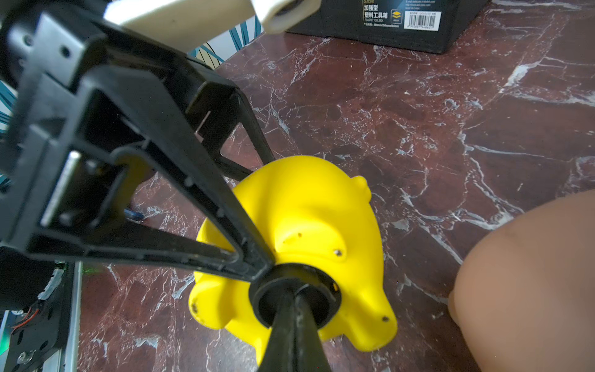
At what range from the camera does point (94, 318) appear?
24.6cm

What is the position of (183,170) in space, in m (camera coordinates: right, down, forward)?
(-0.034, -0.004, 0.066)

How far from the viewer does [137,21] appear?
0.090 meters

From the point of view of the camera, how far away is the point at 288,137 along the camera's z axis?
0.287 m

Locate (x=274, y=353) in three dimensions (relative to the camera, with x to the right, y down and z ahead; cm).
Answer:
(-0.5, 4.7, 6.3)

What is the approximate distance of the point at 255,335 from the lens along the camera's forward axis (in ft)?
0.367

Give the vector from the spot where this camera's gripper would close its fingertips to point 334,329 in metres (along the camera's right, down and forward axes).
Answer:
(0.021, 0.019, 0.011)

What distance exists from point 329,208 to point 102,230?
88 mm

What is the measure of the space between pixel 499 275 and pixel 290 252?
0.090 m

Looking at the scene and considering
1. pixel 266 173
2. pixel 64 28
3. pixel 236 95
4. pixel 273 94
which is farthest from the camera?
pixel 273 94

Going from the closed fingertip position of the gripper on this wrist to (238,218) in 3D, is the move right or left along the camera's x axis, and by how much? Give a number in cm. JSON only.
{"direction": "left", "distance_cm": 2.0}

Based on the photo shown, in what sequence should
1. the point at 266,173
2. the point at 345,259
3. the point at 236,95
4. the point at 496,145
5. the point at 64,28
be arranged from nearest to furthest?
the point at 64,28, the point at 345,259, the point at 266,173, the point at 236,95, the point at 496,145

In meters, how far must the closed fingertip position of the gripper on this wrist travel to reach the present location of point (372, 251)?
0.043

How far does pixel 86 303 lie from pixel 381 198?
37.1 cm

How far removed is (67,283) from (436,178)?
18.19 inches

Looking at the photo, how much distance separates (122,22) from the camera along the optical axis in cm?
9.0

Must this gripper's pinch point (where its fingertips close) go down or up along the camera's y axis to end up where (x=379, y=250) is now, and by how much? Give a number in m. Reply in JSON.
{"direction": "up", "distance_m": 0.019}

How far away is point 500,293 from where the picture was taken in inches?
3.40

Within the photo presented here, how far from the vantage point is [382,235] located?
0.186 meters

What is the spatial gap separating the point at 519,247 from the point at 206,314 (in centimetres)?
14.0

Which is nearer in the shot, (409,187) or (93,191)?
(93,191)

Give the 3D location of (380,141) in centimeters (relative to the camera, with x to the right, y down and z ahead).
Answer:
(10.0, -4.4, 23.5)

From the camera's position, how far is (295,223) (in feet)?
0.297

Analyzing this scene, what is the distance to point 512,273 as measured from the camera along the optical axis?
3.36 inches

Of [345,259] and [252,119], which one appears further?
[252,119]

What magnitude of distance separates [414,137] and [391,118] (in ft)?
0.118

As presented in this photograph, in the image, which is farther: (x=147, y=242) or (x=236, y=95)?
(x=236, y=95)
